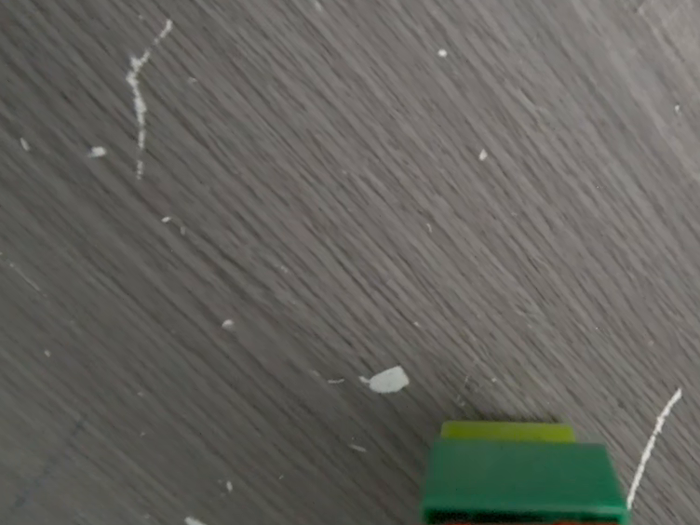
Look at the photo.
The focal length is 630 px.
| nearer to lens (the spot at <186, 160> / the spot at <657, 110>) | spot at <657, 110> |
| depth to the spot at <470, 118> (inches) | 5.4 |
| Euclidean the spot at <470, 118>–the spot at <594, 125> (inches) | 1.1 |
